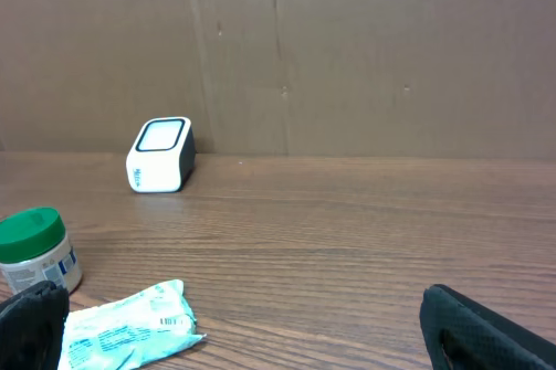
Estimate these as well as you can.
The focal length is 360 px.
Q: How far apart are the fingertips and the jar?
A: Roughly 0.323 m
